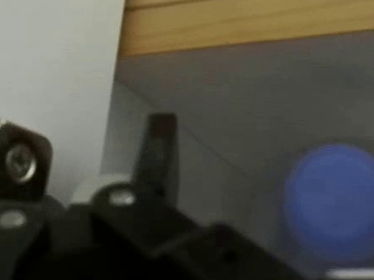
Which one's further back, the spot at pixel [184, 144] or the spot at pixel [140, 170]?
spot at pixel [184, 144]

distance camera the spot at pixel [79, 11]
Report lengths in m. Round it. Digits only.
0.17

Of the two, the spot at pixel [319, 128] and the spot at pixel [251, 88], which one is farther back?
spot at pixel [319, 128]

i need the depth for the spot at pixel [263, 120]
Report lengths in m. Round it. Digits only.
0.24

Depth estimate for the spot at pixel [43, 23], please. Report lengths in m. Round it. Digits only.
0.16

